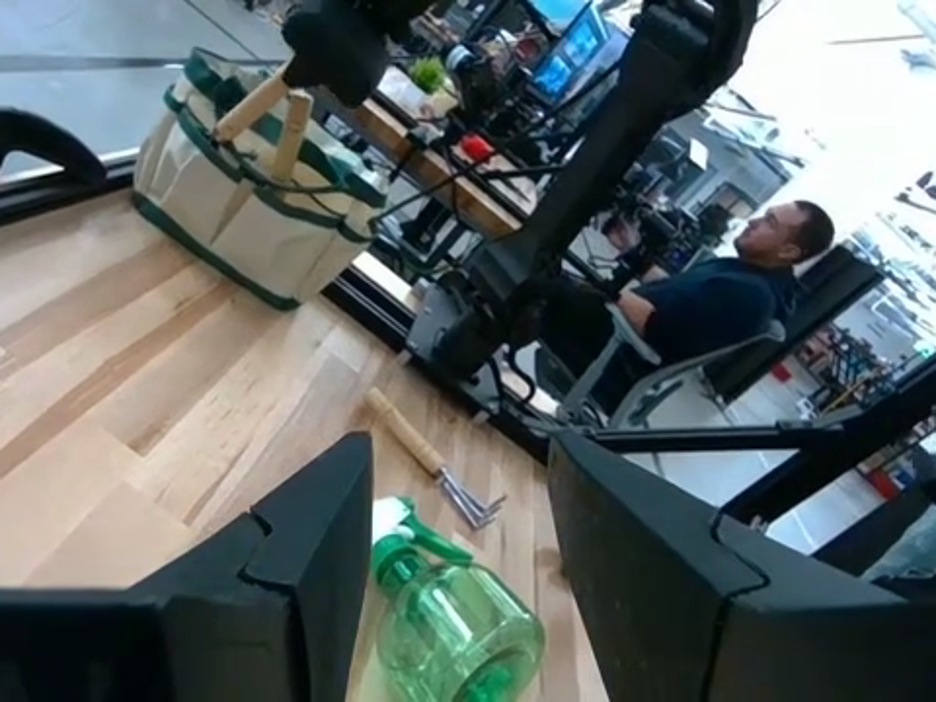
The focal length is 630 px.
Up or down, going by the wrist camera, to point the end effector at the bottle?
down
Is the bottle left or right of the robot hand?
right
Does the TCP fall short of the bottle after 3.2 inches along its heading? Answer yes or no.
yes
